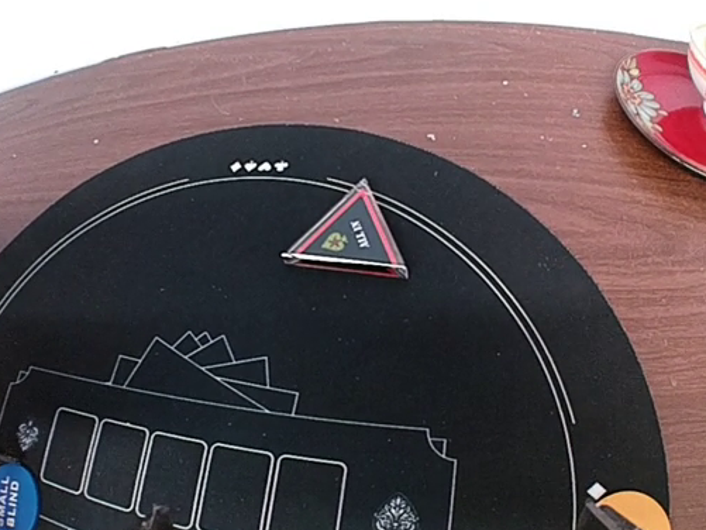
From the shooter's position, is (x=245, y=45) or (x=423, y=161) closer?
(x=423, y=161)

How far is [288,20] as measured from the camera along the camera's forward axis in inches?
16.89

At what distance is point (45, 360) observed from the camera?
0.256 meters

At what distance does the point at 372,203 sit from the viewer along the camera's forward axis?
0.277 meters

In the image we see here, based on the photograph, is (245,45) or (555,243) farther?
(245,45)

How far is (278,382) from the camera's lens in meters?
0.233

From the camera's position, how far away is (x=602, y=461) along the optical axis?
190mm

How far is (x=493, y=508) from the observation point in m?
0.188

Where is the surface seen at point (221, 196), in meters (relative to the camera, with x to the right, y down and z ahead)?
(-0.086, -0.045, 0.304)

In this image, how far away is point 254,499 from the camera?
20.3 centimetres

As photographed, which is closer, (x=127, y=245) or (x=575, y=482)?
(x=575, y=482)

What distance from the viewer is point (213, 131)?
1.118ft

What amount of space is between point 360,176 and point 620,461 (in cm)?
22.0

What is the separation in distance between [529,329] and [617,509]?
101 millimetres

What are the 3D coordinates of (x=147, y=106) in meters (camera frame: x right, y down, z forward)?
(-0.181, -0.140, 0.379)

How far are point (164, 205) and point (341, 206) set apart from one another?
0.125 meters

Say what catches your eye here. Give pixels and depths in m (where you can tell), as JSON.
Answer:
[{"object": "red triangle", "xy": [344, 236], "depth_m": 0.269}, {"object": "orange disc", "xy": [637, 515]}]

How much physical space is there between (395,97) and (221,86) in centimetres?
14.9
